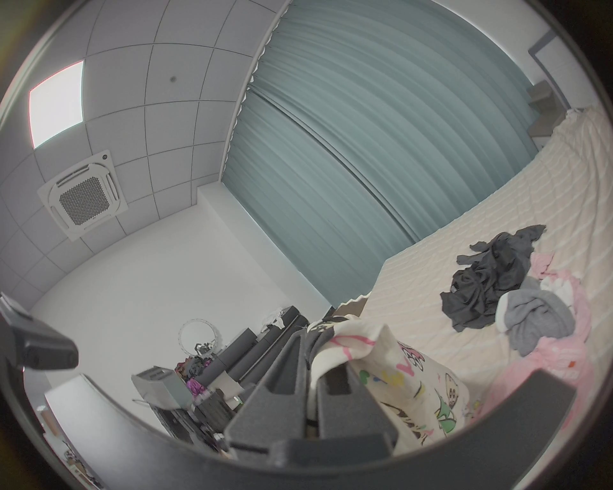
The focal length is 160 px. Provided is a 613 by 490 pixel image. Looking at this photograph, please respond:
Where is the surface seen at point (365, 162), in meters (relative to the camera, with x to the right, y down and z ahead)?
(0.505, -0.703, 1.268)

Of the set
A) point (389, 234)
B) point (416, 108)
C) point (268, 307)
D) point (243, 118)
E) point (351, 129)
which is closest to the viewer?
point (416, 108)

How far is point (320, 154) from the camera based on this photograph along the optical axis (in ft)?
4.771

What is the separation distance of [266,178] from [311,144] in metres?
0.791

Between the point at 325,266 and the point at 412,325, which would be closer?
the point at 412,325

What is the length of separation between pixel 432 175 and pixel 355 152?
0.655 meters

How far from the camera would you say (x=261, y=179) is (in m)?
2.047

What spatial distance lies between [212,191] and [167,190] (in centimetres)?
71.4

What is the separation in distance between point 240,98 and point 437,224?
2577 mm

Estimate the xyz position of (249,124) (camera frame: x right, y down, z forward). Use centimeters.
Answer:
(-71.3, -151.1, 173.1)

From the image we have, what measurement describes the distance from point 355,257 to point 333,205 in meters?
0.625

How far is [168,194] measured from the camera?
193.2 cm

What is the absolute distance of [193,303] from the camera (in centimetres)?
185.1

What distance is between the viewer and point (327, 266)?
6.847 ft

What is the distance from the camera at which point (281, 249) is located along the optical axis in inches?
97.34

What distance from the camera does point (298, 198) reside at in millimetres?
1860

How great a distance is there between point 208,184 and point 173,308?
6.560 feet

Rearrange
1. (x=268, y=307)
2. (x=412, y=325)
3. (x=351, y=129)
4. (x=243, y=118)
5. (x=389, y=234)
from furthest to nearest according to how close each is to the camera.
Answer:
1. (x=268, y=307)
2. (x=243, y=118)
3. (x=389, y=234)
4. (x=351, y=129)
5. (x=412, y=325)

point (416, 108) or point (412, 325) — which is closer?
point (412, 325)

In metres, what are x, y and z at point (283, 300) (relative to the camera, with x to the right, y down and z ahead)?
(-0.318, 0.796, 2.263)

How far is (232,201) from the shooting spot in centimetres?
252.8

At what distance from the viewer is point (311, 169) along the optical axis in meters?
1.590

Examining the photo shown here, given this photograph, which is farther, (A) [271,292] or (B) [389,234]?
(A) [271,292]
